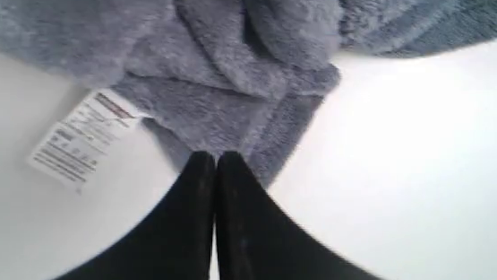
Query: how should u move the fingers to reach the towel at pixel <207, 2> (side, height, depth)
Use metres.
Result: 0.00 m to the left, 0.04 m up and 0.09 m forward.
